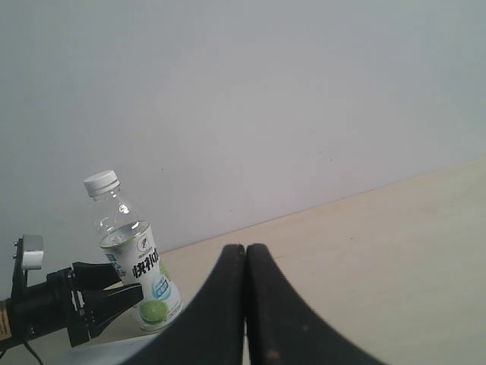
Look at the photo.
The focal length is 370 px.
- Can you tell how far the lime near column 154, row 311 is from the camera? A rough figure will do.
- 49 centimeters
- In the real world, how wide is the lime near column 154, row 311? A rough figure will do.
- 4 centimeters
